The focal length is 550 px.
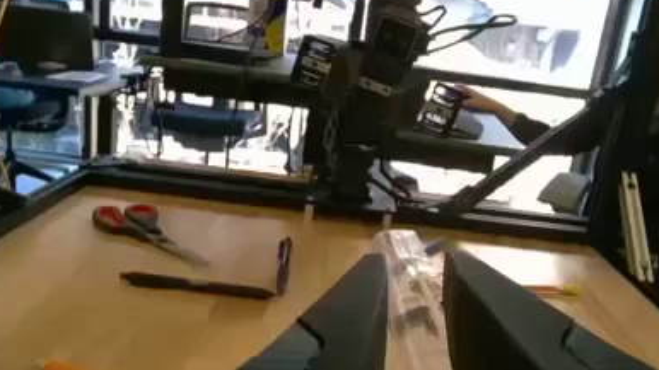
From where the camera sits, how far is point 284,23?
4.758ft

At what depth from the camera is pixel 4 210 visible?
2.099 ft

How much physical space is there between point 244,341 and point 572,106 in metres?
3.388

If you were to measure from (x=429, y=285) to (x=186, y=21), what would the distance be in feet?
2.809

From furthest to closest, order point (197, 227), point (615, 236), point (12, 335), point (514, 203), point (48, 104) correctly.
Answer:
point (48, 104) > point (514, 203) > point (615, 236) > point (197, 227) > point (12, 335)

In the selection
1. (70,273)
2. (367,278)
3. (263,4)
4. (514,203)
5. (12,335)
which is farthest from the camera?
(263,4)

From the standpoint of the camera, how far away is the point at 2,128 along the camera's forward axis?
2.807 m

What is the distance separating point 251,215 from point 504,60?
9.772ft

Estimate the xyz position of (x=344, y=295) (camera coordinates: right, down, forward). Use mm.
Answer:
(2, 16, 82)

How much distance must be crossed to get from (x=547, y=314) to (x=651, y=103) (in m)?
0.782

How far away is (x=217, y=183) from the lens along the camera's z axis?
0.825m

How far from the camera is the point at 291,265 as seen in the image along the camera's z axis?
613 mm

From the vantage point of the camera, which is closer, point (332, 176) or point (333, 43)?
point (333, 43)

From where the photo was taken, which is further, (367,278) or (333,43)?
(333,43)

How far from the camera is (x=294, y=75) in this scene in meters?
0.608

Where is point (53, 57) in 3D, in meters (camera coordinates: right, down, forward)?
(-1.190, -0.553, 2.412)

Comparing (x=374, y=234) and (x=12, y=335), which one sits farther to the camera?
(x=374, y=234)

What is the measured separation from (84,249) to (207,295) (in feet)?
0.531

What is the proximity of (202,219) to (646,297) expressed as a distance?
554mm

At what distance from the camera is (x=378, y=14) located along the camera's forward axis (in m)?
0.639

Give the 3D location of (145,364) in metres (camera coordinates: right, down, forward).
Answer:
(-0.136, 0.133, 0.417)

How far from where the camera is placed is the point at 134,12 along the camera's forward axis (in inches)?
131.73

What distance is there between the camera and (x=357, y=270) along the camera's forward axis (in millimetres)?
92
